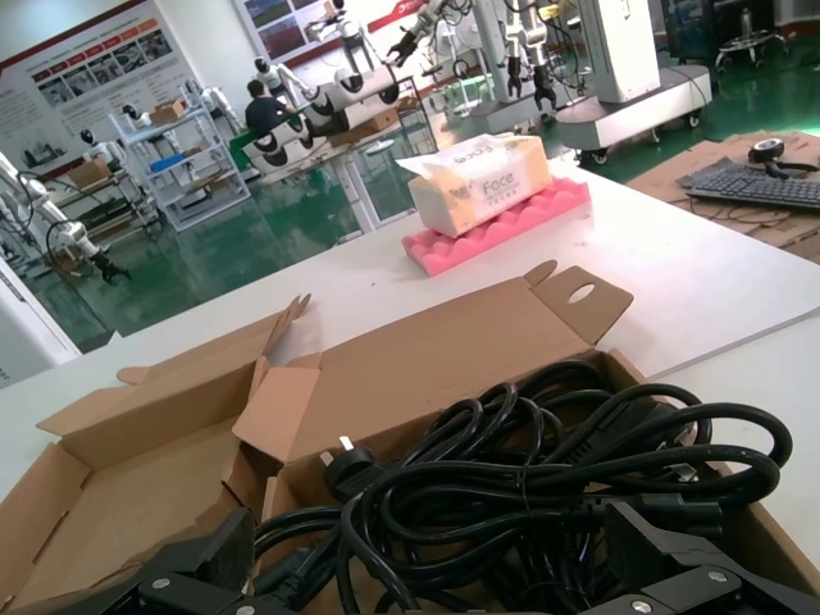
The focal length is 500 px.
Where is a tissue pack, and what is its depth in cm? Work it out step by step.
Position in the image: (477, 178)
Endpoints: (414, 201), (546, 162)
Size in pixels = √((546 − 414)² + (201 − 162)²) = 138 px
Real size ≈ 17.4 cm
Distance from the camera = focal length × real size ÷ size in pixels = 500 × 17.4 ÷ 138 = 63.0 cm
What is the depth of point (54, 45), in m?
5.712
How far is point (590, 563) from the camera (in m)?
0.232
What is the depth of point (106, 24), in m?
5.755
